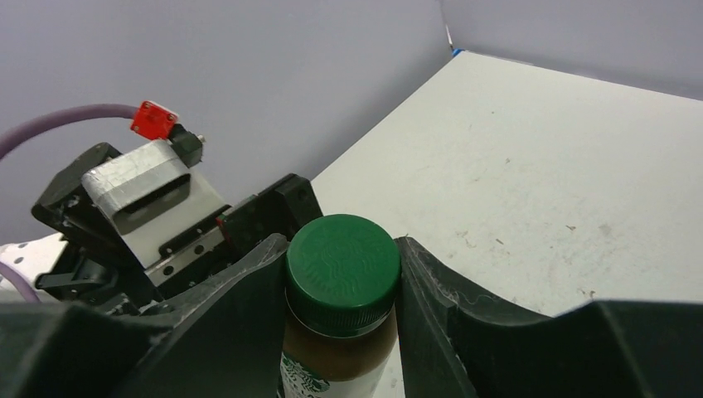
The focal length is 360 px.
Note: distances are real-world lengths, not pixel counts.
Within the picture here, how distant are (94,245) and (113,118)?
387 millimetres

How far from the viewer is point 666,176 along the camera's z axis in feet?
1.533

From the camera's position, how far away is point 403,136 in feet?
2.423

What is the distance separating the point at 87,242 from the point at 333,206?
18.41 inches

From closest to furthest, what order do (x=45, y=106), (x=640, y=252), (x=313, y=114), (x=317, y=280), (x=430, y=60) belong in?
(x=317, y=280) → (x=640, y=252) → (x=45, y=106) → (x=313, y=114) → (x=430, y=60)

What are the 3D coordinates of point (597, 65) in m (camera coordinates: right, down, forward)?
(0.428, -0.228, 0.612)

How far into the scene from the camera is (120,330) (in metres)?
0.041

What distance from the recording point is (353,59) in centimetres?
74.5

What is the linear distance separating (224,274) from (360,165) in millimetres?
648

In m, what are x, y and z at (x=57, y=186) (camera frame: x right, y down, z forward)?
(-0.196, -0.008, 0.239)

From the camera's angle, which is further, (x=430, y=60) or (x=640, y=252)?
(x=430, y=60)

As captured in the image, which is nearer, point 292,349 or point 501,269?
point 292,349

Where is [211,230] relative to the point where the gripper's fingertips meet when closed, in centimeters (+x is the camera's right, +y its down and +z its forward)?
(-7.9, 0.1, 6.5)

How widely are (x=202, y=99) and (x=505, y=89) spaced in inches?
22.23

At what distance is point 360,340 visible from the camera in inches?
4.68

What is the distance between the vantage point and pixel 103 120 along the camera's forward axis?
0.552m

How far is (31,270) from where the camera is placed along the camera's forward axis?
0.967 feet

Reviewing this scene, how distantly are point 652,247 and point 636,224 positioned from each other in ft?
0.114

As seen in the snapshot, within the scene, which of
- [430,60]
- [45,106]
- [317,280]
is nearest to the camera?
[317,280]

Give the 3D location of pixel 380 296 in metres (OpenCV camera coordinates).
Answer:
(0.009, 0.030, 0.109)

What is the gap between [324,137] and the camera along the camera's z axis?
2.601 feet

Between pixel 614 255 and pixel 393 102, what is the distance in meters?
0.559

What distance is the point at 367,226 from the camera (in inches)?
5.04

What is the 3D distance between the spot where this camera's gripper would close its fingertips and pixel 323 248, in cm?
2.9

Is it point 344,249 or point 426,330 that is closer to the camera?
point 426,330

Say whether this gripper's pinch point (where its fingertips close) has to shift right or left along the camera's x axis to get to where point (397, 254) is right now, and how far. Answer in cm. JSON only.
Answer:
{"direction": "right", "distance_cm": 1.9}

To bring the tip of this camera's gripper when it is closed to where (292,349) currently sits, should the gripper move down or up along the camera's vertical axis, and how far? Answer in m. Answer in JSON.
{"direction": "down", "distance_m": 0.035}
